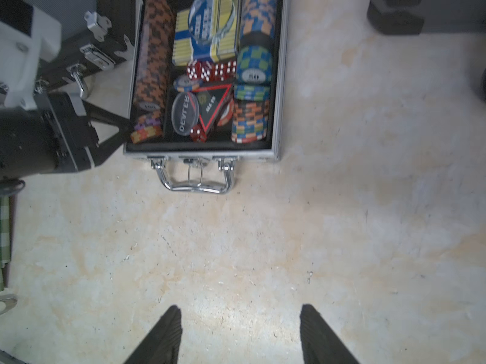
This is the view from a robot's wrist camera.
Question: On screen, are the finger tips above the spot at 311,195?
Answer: no

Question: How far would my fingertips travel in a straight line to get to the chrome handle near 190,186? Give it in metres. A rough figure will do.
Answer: 0.18m

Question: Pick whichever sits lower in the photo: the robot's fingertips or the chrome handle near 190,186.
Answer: the robot's fingertips

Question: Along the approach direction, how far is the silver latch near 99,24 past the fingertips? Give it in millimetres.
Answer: 256mm

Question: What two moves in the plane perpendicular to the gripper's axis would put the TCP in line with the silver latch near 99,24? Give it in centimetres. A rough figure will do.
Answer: left: 19cm and up: 15cm

